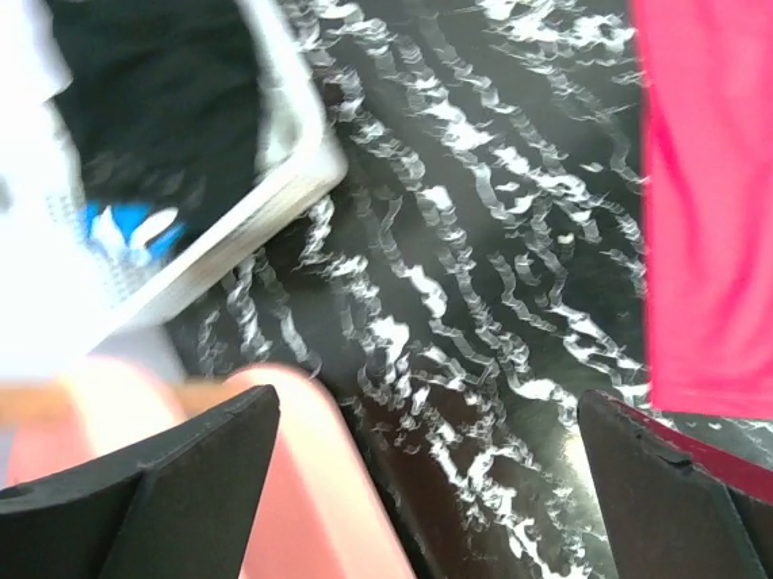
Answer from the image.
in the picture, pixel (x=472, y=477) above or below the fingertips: below
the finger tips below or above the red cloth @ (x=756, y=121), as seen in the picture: below
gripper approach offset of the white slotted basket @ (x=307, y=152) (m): 0.281
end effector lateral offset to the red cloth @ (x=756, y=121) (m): 0.224 right
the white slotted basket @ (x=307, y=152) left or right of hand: left
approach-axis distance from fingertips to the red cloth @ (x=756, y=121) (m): 0.266
